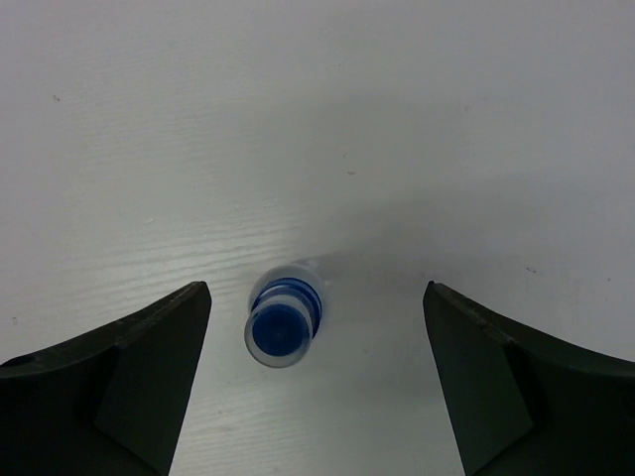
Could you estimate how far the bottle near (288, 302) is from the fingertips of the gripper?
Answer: about 1.7 inches
